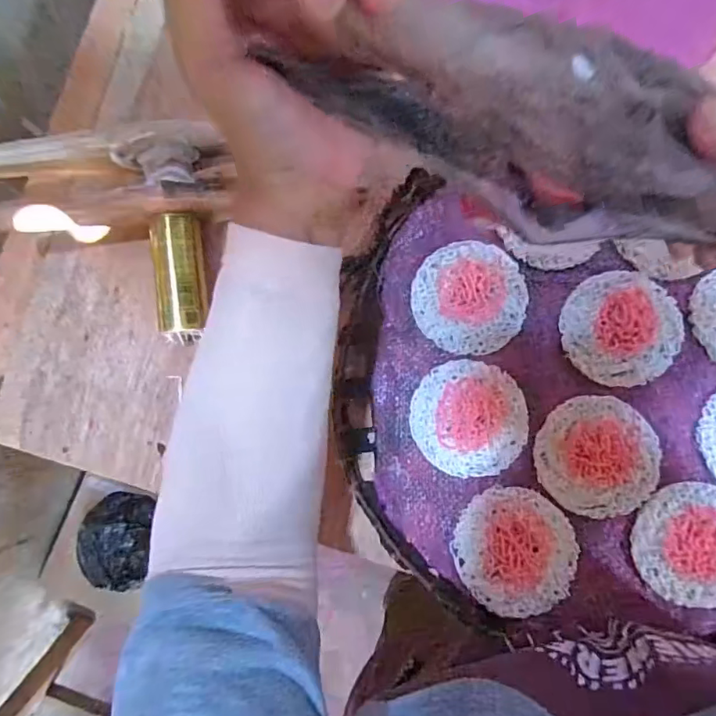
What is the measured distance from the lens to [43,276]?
0.41 meters

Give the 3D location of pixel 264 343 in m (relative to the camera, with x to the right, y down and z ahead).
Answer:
(-0.045, -0.007, 0.256)

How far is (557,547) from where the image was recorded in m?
0.36

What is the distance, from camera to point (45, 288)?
0.41 m

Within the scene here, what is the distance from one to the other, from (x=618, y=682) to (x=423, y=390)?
0.20m

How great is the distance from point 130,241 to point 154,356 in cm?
8.9

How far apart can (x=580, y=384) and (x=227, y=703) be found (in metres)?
0.29

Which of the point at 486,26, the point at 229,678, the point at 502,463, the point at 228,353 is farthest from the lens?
the point at 502,463

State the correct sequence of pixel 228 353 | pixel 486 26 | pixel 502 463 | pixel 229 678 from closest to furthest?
pixel 486 26
pixel 229 678
pixel 228 353
pixel 502 463

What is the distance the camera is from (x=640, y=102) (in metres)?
0.19

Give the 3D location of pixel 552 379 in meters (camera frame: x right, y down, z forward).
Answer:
(0.139, 0.015, 0.378)

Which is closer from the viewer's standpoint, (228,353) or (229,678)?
(229,678)

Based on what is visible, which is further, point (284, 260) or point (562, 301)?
point (562, 301)

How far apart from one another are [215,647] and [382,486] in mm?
165

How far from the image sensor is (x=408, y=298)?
1.261 ft

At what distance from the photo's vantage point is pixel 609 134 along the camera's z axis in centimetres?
19.4

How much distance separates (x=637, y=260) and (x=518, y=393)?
127 mm

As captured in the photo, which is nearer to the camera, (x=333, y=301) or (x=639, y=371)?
(x=333, y=301)

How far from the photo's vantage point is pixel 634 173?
19.8cm

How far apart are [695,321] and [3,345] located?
1.666 feet

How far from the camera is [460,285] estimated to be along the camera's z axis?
37.9 cm

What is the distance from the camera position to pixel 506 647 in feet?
1.11

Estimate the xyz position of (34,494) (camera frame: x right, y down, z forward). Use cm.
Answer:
(-61.9, 26.1, 101.1)
